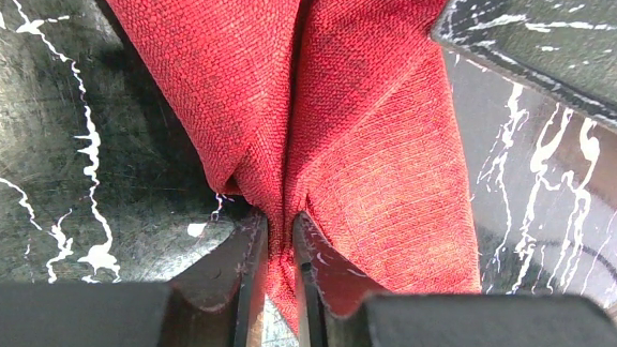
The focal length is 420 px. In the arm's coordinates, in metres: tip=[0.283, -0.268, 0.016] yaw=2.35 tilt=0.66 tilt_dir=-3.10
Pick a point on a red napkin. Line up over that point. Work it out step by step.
Red napkin: at (276, 19)
Spot straight below the gripper: (281, 219)
Offset right in the image: about -0.012 m
Offset up in the image: about 0.069 m
Image right, in the arm's axes = (cos(yaw), sin(yaw)) = (cos(2.35), sin(2.35)) = (-0.703, 0.711)
Image up, in the arm's axes = (-sin(yaw), cos(yaw)) = (-0.711, -0.703)
Move = offset right * image right + offset up * image up = -0.012 * (-0.703, 0.711) + 0.069 * (-0.711, -0.703) = (-0.041, -0.057) m
Target = tip + move = (0.283, -0.268) + (-0.041, -0.057) = (0.242, -0.325) m
Length of the move = sqrt((-0.041)^2 + (-0.057)^2) = 0.070 m
Lined up before moving (within 0.02 m)? 0.070 >= 0.02, so no
